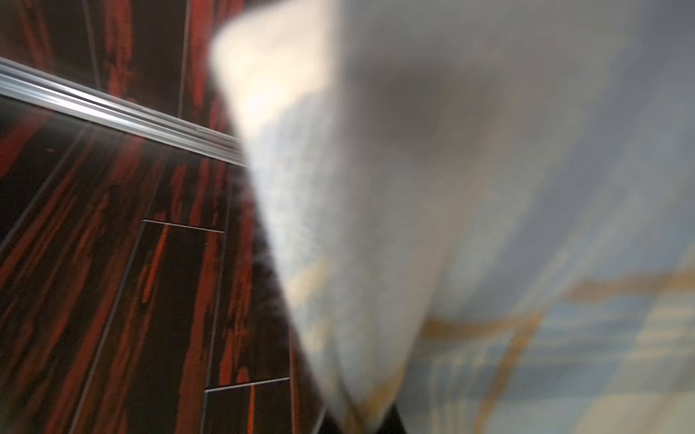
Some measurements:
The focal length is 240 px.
Query: which one is more distant the surface at (80, 198) or the surface at (330, 395)
Result: The farther one is the surface at (80, 198).
Query: How far is it from the surface at (330, 395) over to the surface at (117, 171)? (in centimeters)
Result: About 51.3 centimetres apart.
Query: Based on this photo, what's the distance between the surface at (336, 394) and the surface at (201, 21)? (in centimeters)
Result: 49.1 centimetres or so.
Query: Out of the surface at (117, 171) and the surface at (264, 405), which one is the farther away?
Result: The surface at (117, 171), I'd say.
Query: Which is the more distant of the surface at (201, 21) and the surface at (336, 394)?
Result: That would be the surface at (201, 21).
Query: What depth does the camera see the surface at (230, 190) at? (in centimeters)
Result: Maybe 49.3 centimetres.
Query: Q: distance between the surface at (230, 190) and the surface at (80, 198)? (in centimeters)
Result: Best guess: 20.5 centimetres.
